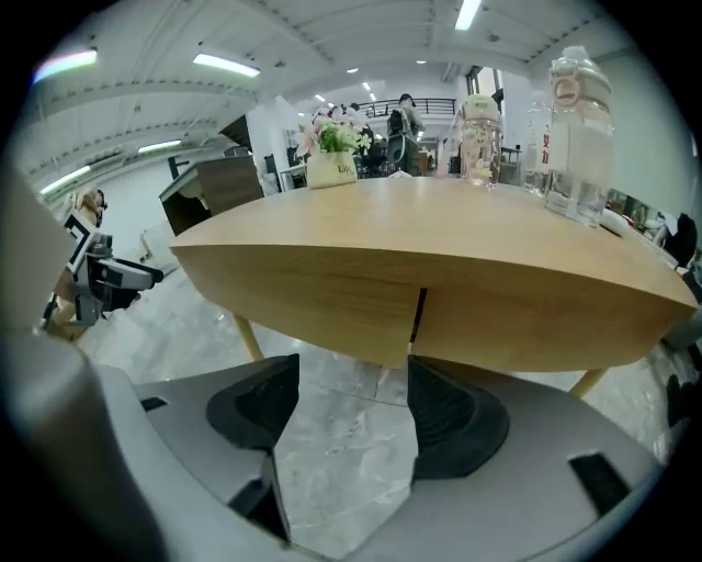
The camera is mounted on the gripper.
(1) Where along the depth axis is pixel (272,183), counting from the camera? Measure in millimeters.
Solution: 3446 mm
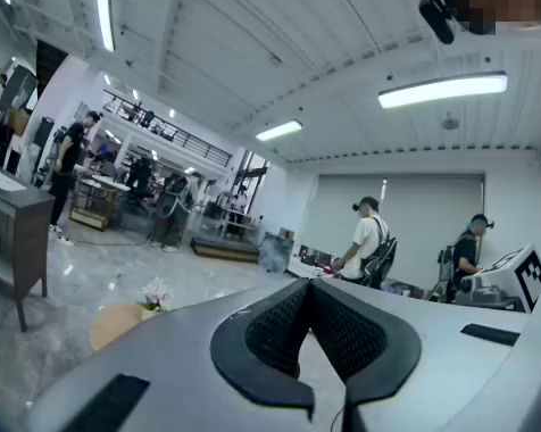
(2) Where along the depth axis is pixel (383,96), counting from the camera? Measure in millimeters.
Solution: 1108 mm
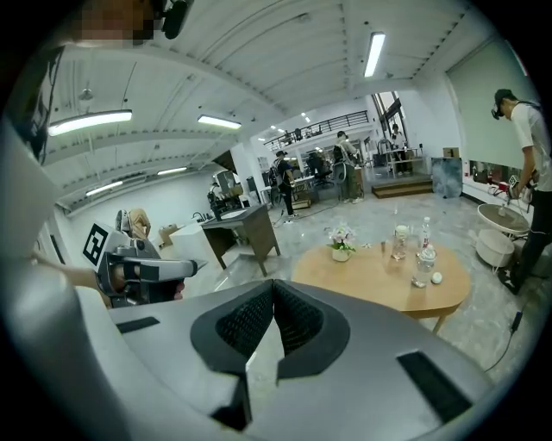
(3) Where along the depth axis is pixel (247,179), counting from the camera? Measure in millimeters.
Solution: 4778 mm
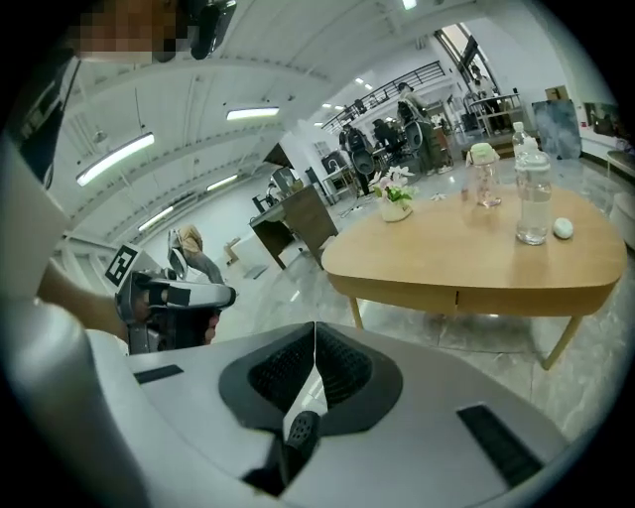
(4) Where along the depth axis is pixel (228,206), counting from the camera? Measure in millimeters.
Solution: 4875 mm
